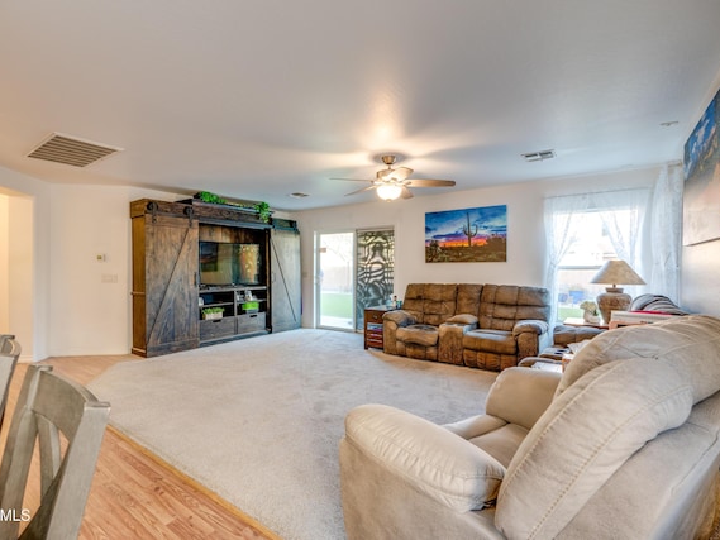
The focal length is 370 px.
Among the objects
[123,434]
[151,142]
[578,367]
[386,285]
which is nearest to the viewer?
[578,367]

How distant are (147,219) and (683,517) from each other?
221 inches

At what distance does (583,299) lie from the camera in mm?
4936

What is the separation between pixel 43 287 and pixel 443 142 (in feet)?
17.6

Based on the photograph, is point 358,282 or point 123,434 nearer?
point 123,434

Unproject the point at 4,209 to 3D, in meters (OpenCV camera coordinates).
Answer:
(-4.71, -0.80, 4.66)

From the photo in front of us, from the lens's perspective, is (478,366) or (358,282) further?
(358,282)

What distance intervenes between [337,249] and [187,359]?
3498 mm

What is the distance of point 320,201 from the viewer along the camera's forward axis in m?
6.50

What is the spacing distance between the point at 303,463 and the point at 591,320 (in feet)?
11.5

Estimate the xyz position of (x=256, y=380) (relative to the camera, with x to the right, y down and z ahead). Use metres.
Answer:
(-1.14, 1.20, 3.97)

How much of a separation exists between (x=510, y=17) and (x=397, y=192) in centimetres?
218

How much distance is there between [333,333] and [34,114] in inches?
205

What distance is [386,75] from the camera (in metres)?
2.28

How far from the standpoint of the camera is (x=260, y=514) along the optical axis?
183 cm

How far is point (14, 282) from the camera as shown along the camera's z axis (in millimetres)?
4565

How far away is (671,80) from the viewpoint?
243cm

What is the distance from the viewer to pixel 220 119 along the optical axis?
2.87m

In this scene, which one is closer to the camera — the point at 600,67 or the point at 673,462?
the point at 673,462

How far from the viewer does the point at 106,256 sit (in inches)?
200

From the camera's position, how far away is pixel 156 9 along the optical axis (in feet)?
5.38

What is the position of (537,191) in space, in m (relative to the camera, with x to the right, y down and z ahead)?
(2.40, -1.07, 5.12)

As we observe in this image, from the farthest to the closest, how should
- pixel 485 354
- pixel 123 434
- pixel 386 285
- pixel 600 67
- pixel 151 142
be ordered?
pixel 386 285 > pixel 485 354 > pixel 151 142 > pixel 123 434 > pixel 600 67
